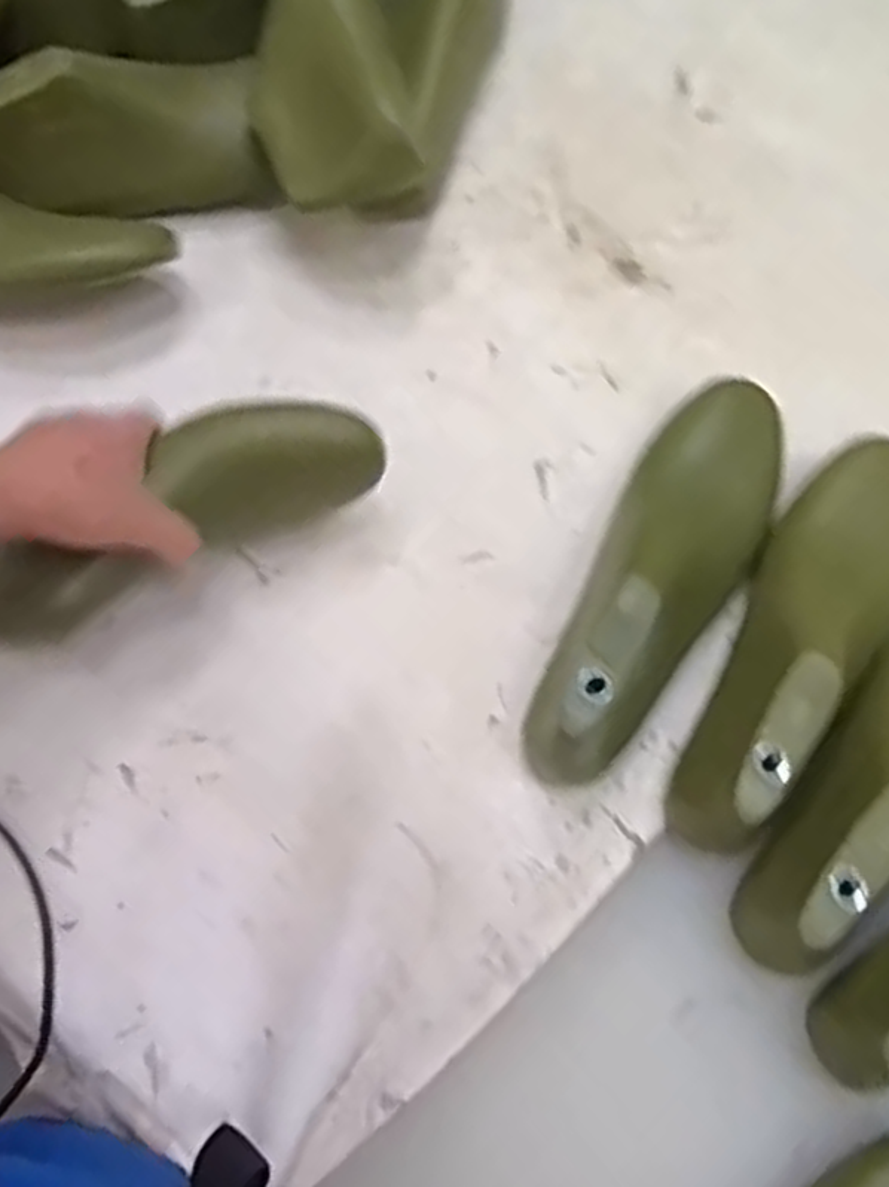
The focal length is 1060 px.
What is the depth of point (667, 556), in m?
0.53
